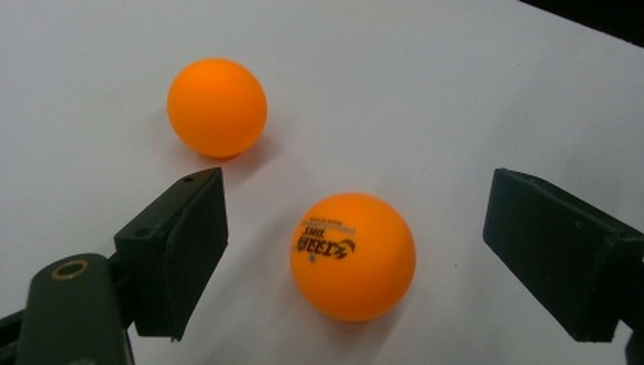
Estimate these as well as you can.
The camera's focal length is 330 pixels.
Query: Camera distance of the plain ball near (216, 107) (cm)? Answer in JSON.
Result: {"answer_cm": 12.4}
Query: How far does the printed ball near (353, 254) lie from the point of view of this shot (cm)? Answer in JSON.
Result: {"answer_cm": 8.9}
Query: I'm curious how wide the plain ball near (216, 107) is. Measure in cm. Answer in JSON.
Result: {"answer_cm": 3.9}
